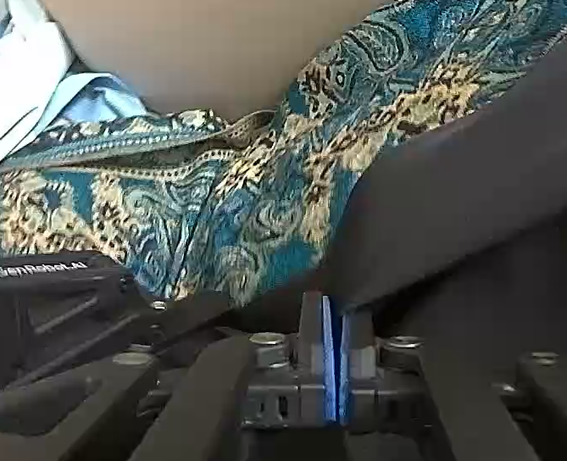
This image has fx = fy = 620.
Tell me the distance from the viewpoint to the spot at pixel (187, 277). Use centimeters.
around 41.8 cm
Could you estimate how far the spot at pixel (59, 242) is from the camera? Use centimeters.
around 44.9 cm
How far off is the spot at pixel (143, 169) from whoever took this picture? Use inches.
around 19.7 in
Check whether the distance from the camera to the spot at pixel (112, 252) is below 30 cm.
no
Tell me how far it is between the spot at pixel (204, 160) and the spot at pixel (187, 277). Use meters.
around 0.117 m
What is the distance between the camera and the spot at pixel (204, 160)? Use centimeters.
around 49.8 cm
